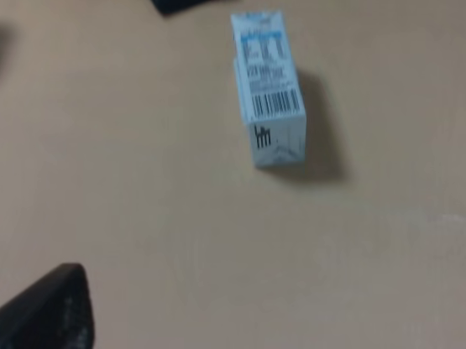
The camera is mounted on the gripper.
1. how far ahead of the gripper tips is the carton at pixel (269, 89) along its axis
It's 10.2 in.
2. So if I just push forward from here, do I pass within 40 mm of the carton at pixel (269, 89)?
Yes
